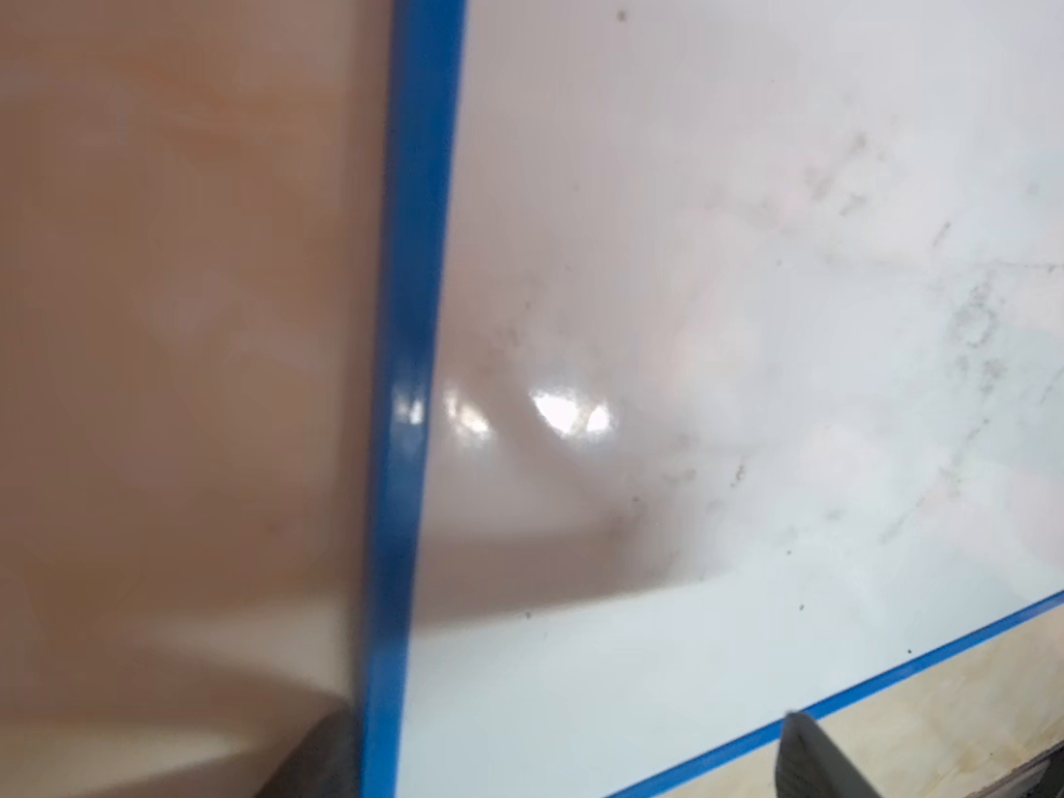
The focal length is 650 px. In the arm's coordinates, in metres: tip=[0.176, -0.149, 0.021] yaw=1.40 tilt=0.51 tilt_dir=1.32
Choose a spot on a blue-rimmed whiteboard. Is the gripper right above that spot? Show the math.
Blue-rimmed whiteboard: at (881, 112)
Spot straight below the gripper: (535, 675)
Gap right in the image ~ 0.053 m
Gap up in the image ~ 0.076 m
Image right, in the arm's axes = (cos(yaw), sin(yaw)) = (cos(1.40), sin(1.40)) = (0.170, 0.985)
Image up, in the arm's axes = (-sin(yaw), cos(yaw)) = (-0.985, 0.170)
Move = gap right * image right + gap up * image up = 0.053 * (0.170, 0.985) + 0.076 * (-0.985, 0.170) = (-0.066, 0.065) m
Target = tip + move = (0.176, -0.149) + (-0.066, 0.065) = (0.110, -0.084) m
Length of the move = sqrt((-0.066)**2 + 0.065**2) = 0.093 m
Lined up (within 0.02 m)? 0.093 >= 0.02, so no
